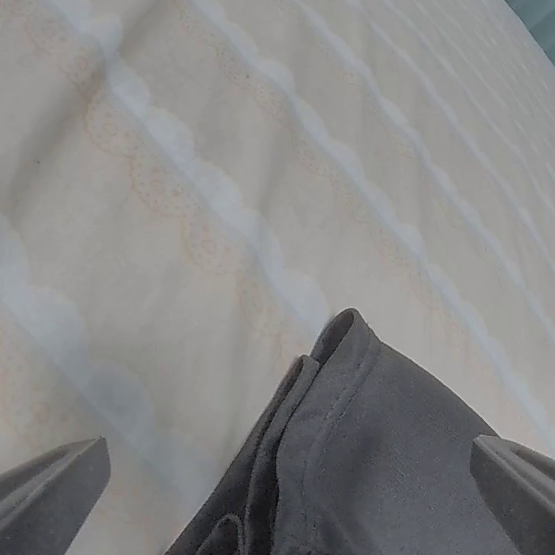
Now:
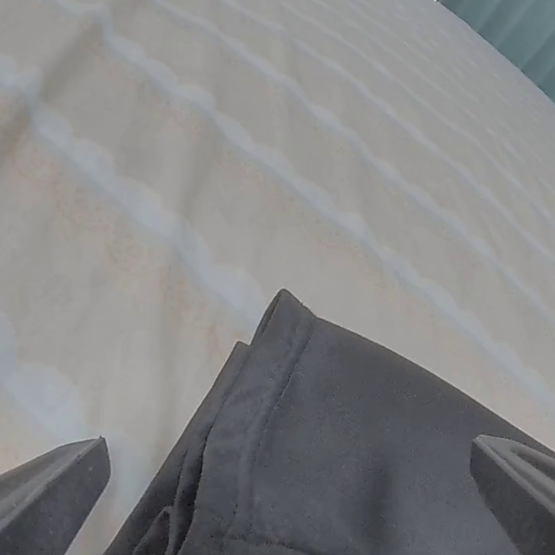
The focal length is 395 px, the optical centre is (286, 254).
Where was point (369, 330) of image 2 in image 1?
[414, 349]
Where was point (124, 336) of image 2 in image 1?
[197, 340]
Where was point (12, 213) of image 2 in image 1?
[84, 189]
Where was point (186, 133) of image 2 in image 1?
[266, 117]
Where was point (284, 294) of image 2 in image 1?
[353, 314]
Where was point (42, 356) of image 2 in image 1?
[114, 355]
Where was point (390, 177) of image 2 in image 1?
[446, 190]
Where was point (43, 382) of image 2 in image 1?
[114, 383]
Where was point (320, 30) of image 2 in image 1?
[393, 12]
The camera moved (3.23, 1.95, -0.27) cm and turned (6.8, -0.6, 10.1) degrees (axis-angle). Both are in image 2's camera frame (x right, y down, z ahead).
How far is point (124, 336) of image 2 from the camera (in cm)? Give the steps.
Match in image 1: (197, 340)
Lens distortion: too large to triangulate
Depth ≈ 12.3 cm
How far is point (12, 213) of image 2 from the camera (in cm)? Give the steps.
Match in image 1: (84, 189)
Lens distortion: too large to triangulate
Depth ≈ 12.5 cm
